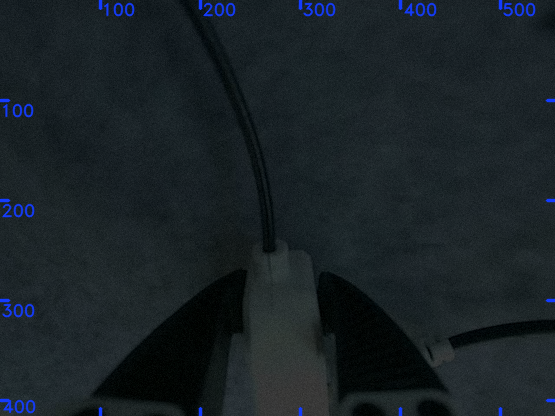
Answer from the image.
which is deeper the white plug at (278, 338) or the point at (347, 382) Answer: white plug at (278, 338)
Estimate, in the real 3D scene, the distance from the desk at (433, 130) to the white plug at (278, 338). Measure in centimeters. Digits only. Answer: 6.8
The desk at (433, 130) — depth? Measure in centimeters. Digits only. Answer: 10.0
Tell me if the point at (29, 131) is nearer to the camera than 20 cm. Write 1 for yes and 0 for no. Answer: 1
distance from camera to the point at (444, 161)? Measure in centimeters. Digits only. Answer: 10.4
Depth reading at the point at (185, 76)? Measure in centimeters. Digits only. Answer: 9.8
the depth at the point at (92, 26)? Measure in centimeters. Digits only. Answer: 9.3
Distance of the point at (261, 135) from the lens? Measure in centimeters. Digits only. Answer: 10.5
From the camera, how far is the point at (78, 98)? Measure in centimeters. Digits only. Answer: 10.2
